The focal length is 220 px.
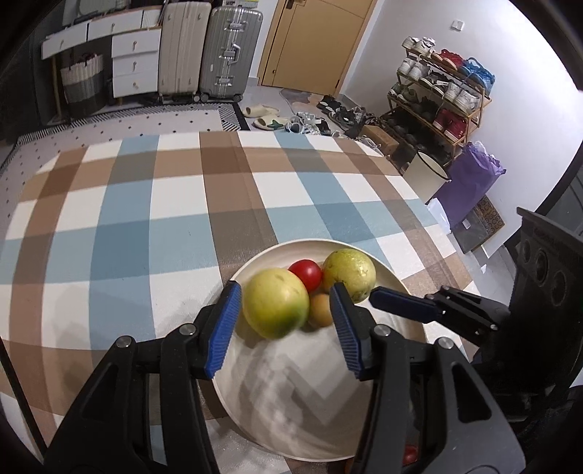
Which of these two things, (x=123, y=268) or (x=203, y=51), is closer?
(x=123, y=268)

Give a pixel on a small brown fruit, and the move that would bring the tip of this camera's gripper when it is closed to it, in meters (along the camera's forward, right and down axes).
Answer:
[321,308], offset (0.032, 0.028, 0.027)

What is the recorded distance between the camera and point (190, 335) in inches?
2.80

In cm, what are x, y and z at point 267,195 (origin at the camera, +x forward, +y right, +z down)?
(26.9, -2.1, -3.9)

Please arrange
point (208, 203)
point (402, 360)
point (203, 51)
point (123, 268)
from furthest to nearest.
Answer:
point (203, 51) > point (208, 203) > point (123, 268) > point (402, 360)

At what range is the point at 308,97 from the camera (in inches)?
76.29

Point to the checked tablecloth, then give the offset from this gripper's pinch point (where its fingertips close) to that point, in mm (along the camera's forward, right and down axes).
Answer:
[175,219], offset (82, -113, -44)

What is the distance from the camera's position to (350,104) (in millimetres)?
2006

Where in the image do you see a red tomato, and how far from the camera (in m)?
(306, 274), 0.177 m

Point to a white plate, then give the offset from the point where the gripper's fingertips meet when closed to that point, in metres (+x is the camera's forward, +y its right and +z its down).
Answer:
[310,412], offset (-0.001, 0.020, 0.109)

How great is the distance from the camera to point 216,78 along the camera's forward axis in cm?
123.1

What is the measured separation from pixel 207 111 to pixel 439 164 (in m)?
1.52

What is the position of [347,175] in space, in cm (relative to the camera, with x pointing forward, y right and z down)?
(34.9, 10.1, -8.6)

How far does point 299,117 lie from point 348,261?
125.5cm

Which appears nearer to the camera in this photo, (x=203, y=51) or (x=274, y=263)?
(x=274, y=263)

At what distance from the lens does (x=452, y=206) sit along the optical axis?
1068mm

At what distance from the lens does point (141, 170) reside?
0.784 feet

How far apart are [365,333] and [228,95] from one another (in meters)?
1.69

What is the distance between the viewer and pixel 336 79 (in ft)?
6.57

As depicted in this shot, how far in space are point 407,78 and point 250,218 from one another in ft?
5.29

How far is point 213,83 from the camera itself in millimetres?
1258
